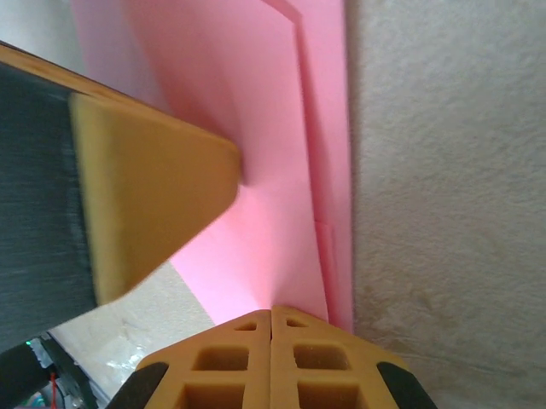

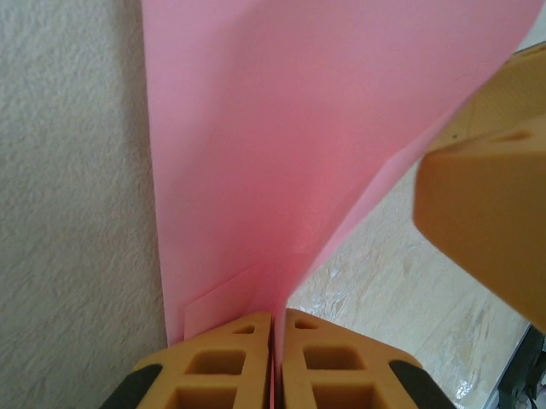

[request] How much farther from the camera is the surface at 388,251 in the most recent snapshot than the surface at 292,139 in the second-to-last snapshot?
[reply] 0.057 meters.
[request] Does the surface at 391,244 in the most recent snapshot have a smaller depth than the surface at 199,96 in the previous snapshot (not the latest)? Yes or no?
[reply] No.
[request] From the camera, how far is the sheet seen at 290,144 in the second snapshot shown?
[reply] Around 0.085 meters.
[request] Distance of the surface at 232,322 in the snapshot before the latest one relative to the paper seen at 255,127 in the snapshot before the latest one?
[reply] Around 0.048 meters.
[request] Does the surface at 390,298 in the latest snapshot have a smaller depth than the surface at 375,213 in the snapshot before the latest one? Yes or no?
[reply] No.
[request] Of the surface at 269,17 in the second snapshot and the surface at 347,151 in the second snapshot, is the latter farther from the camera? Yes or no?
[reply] Yes.
